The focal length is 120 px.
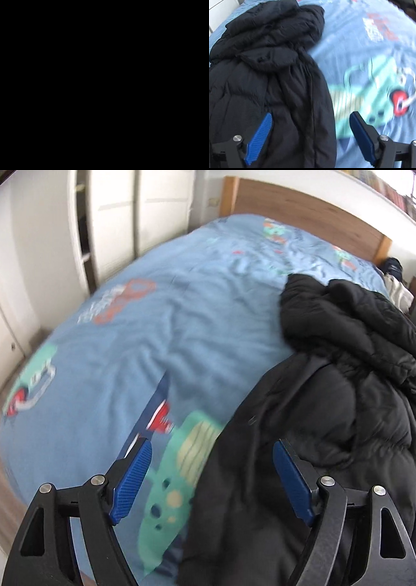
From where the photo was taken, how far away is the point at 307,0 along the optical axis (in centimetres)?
66.3

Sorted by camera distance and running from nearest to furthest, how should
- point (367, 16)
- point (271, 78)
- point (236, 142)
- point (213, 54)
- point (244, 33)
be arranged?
point (236, 142) → point (271, 78) → point (244, 33) → point (213, 54) → point (367, 16)

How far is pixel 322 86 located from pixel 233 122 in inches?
7.55

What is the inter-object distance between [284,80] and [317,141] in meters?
0.14

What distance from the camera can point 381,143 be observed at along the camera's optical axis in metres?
0.07

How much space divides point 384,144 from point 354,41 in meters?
0.34

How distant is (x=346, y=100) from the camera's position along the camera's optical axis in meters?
0.25

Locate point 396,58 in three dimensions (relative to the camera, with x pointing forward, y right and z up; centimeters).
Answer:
(28.6, 23.6, 6.9)

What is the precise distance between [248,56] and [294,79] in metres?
0.15

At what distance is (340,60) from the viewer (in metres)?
0.31

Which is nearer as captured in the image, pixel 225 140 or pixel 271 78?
pixel 225 140

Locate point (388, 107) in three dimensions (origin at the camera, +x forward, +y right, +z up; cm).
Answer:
(22.6, 16.3, -5.1)

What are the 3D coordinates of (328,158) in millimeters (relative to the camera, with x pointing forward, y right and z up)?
(157, 24, -109)

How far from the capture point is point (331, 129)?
0.632 ft

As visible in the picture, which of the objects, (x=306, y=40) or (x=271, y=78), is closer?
(x=271, y=78)

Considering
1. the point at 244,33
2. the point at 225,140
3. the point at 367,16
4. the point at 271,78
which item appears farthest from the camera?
the point at 367,16

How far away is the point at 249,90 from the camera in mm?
241

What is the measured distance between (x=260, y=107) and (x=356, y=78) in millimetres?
215

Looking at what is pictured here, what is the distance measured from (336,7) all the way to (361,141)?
0.62 m

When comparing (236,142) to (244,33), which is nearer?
(236,142)

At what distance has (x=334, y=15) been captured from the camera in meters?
0.48

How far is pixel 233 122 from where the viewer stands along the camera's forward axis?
0.20 m

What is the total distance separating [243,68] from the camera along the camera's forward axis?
0.894 feet
